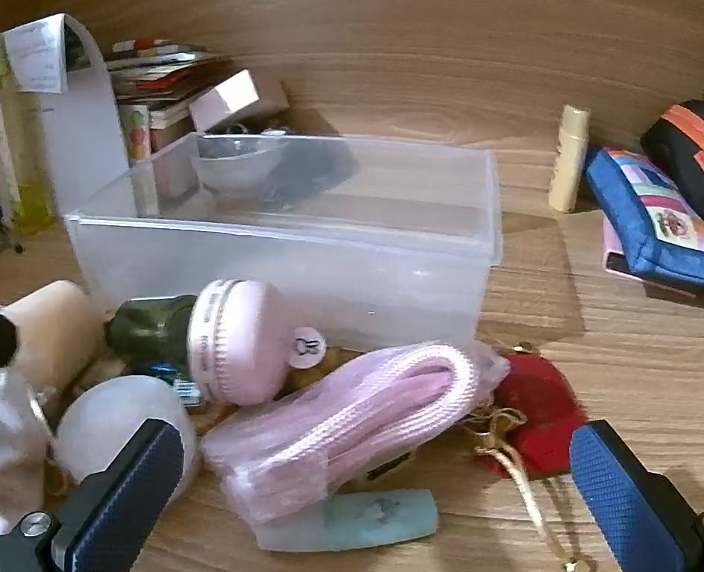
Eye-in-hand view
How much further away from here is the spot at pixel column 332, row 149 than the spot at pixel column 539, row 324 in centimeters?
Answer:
7.9 centimeters.
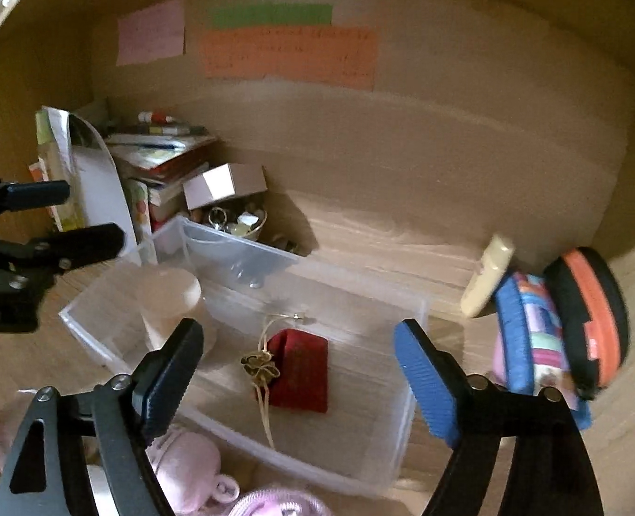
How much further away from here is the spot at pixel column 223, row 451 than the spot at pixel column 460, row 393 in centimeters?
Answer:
10.8 centimeters.
